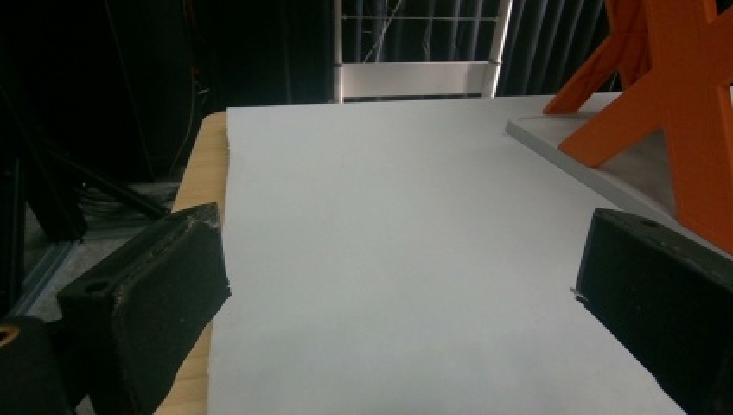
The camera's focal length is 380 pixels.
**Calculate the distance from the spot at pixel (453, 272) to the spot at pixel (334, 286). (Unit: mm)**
62 mm

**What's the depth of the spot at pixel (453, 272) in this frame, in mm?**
193 mm

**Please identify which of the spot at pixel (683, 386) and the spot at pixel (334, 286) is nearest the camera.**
the spot at pixel (683, 386)

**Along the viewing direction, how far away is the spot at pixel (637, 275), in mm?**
78 mm

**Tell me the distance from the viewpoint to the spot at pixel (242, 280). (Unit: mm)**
185 mm

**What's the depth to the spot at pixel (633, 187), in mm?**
250 mm

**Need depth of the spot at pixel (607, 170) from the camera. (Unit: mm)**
271 mm

